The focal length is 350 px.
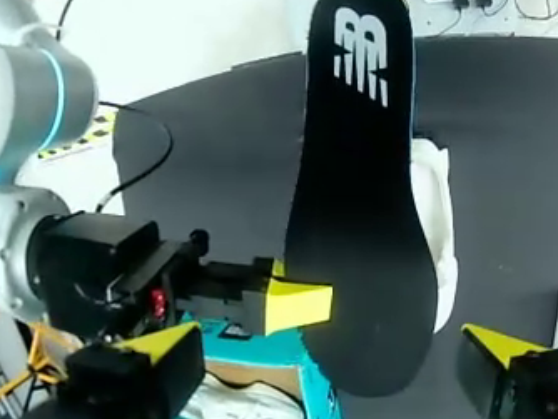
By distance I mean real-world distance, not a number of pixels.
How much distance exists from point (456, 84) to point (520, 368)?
1.554 feet

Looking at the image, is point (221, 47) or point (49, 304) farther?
point (221, 47)

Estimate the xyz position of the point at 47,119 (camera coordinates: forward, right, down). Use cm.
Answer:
(24.7, -20.1, -7.5)

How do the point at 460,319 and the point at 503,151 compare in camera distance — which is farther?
the point at 460,319

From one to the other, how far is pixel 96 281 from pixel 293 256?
109mm

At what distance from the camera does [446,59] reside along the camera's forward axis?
430mm

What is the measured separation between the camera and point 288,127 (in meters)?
0.530

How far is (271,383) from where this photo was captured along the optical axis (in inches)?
24.95

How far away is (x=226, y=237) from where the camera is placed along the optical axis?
1.988 feet

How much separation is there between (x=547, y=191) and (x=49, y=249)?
0.586m

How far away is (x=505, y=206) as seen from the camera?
1.445 feet

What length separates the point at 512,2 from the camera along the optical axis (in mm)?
842

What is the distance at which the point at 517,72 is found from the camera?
0.396 meters

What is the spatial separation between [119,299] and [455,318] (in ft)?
1.682

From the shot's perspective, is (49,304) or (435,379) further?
(435,379)

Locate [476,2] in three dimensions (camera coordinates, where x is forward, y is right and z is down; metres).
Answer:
(0.861, 0.616, -0.681)

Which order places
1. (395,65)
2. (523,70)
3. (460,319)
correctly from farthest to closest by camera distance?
(460,319) > (523,70) > (395,65)

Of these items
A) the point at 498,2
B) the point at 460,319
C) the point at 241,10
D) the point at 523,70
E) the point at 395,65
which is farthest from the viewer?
the point at 241,10

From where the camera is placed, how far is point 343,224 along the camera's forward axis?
0.184 meters

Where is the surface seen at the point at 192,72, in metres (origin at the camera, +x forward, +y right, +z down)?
(1.424, -0.387, -0.590)

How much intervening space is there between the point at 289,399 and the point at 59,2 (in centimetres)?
248.2

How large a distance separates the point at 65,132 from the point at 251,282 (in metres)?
0.237

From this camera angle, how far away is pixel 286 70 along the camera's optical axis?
0.514 meters
